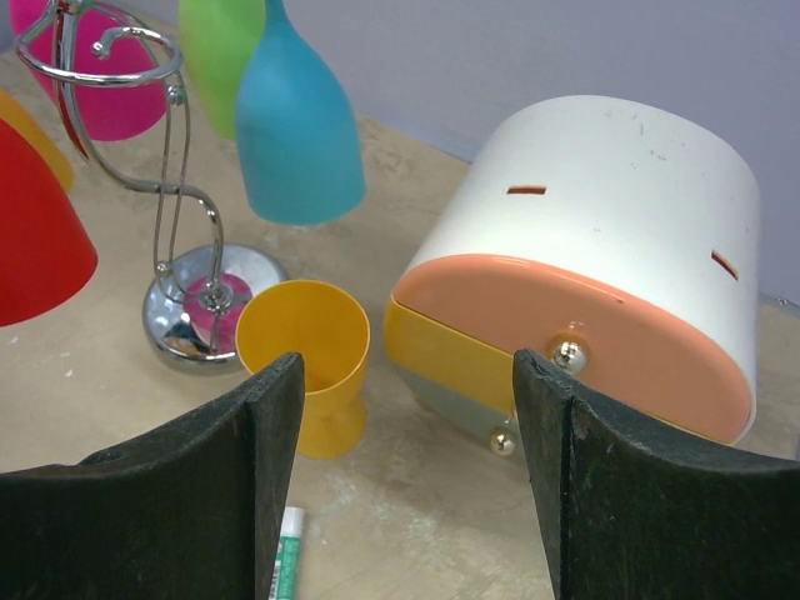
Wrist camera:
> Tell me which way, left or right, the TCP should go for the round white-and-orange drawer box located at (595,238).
right
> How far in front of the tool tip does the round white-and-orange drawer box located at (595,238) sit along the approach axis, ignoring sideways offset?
10.4 centimeters
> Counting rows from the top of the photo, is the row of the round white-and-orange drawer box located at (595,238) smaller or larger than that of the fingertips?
smaller
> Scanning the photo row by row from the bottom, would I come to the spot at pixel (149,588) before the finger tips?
yes
